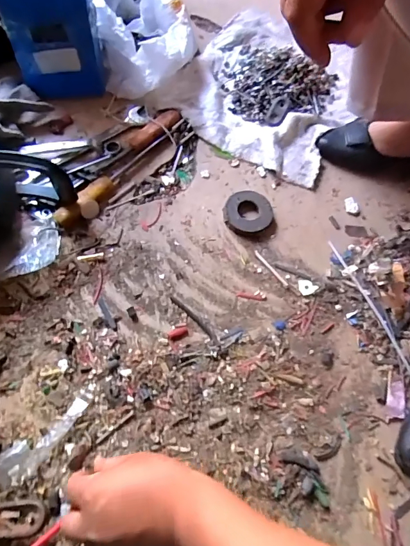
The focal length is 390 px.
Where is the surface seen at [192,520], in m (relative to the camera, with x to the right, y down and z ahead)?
(-0.010, 0.177, 0.307)

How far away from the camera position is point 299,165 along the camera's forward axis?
58.4 centimetres

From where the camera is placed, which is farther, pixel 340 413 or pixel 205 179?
pixel 205 179

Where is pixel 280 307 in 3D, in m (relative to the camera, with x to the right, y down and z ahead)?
(0.093, 0.040, 0.502)

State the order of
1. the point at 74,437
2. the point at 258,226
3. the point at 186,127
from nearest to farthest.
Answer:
the point at 74,437 → the point at 258,226 → the point at 186,127

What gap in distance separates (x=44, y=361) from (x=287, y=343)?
282 millimetres

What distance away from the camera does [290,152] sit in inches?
23.29

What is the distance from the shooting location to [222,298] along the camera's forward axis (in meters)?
0.502

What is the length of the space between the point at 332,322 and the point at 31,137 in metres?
0.491

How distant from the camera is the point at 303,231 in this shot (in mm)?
547

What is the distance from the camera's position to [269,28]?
70.3cm

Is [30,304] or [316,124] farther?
[316,124]

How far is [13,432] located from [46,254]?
0.640ft

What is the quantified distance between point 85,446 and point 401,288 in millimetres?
398

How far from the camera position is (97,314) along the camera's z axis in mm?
478

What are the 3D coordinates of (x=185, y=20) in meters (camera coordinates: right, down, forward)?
(-0.031, -0.397, 0.576)

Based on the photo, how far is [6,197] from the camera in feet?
1.613

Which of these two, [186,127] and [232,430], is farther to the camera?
[186,127]

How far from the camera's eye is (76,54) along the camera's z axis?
1.722 ft

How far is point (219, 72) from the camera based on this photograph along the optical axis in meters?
0.648

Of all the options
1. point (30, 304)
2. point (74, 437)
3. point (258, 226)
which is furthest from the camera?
point (258, 226)

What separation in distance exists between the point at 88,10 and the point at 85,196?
0.251m

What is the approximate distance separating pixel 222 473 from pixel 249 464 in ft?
0.095
